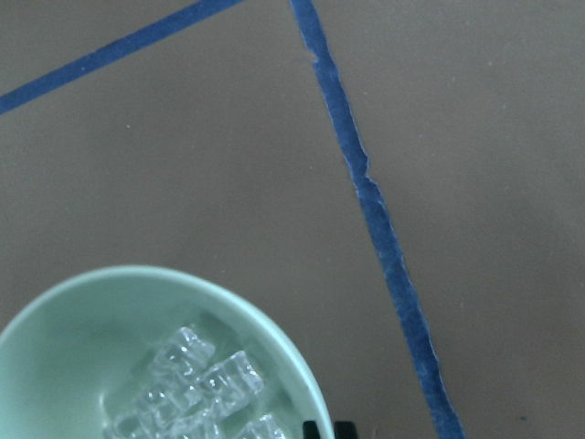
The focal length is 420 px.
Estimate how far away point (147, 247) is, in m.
0.198
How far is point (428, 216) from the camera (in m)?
0.172
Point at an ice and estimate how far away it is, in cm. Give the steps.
Location: (230, 384)
Edge pixels: (205, 400), (255, 371)
Size in pixels = √((255 − 205)² + (400 − 371)²) = 58 px
Actual size ≈ 2.4 cm
Distance = focal length × actual size ÷ size in pixels = 420 × 2.4 ÷ 58 = 17.4 cm
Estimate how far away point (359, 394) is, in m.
0.173
